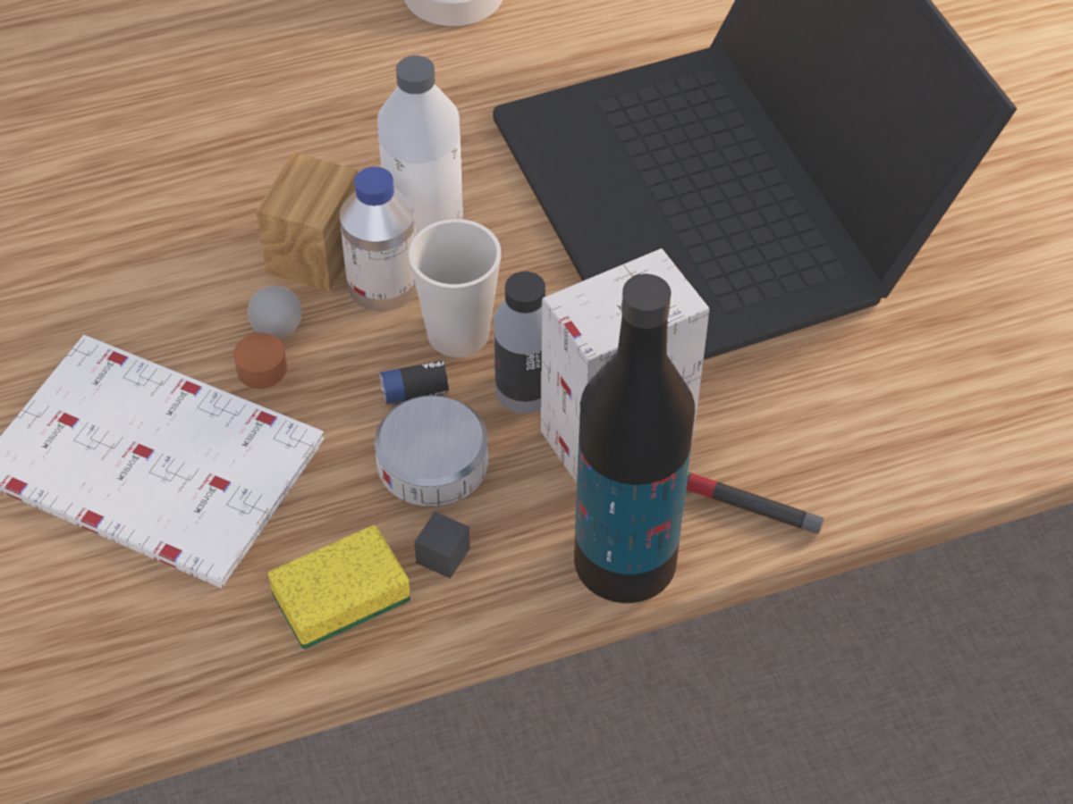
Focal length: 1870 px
Which has the lower depth value, the marker at pixel (755, 503) or pixel (597, 145)? Answer: marker at pixel (755, 503)
Depth ordering question: pixel (806, 757) in front of the bottle at pixel (422, 143) relative to the camera? Answer: no
What's the camera depth reading for the sponge at pixel (339, 586), in feet? Digits only. Answer: 4.4
Which lies at the greater depth: pixel (413, 439) or pixel (446, 721)? Answer: pixel (446, 721)
